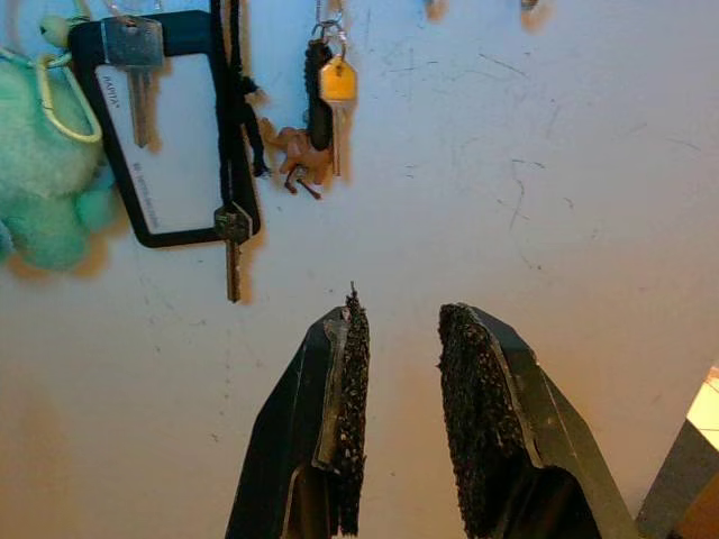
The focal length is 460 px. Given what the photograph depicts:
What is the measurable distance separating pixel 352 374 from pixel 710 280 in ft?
0.834

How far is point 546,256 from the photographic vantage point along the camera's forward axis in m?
0.241

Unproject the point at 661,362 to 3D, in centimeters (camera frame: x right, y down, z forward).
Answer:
(17.9, 5.9, 26.4)

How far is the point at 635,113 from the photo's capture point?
8.53 inches

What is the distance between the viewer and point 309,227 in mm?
234

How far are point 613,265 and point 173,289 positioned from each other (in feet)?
0.795

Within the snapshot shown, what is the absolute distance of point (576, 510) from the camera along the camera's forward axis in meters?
0.063

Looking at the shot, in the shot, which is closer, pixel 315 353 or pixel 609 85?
pixel 315 353

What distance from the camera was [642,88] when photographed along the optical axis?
212 millimetres

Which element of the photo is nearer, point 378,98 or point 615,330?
point 378,98

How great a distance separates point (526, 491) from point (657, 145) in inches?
8.58

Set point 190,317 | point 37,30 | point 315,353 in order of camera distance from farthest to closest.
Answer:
point 190,317 > point 37,30 > point 315,353

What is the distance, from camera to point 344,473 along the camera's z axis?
7.0 centimetres

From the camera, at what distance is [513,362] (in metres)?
0.082

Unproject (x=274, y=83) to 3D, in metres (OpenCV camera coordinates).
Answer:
(-0.039, -0.083, 0.207)

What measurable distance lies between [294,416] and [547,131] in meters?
0.200

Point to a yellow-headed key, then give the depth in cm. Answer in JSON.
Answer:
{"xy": [337, 83], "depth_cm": 20.0}

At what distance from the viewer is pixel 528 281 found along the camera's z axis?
0.246 m
